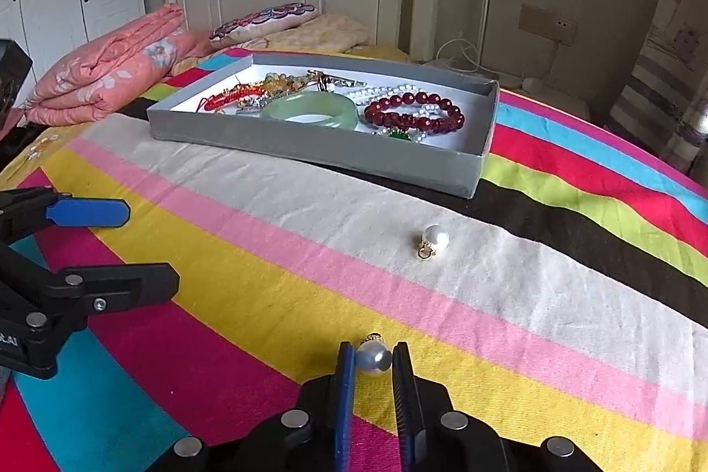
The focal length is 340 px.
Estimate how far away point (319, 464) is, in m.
0.066
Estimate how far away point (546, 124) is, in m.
0.303
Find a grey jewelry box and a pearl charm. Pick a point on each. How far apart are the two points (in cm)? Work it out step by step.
Grey jewelry box: at (447, 164), depth ≈ 19.0 cm
Pearl charm: at (373, 355), depth ≈ 12.3 cm
Difference in the image plane ≈ 10.3 cm
Depth difference = 19.0 − 12.3 = 6.7 cm
Distance = √(difference in the image plane² + depth difference²) = √(10.3² + 6.7²) = 12.3 cm
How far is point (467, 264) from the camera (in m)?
0.171
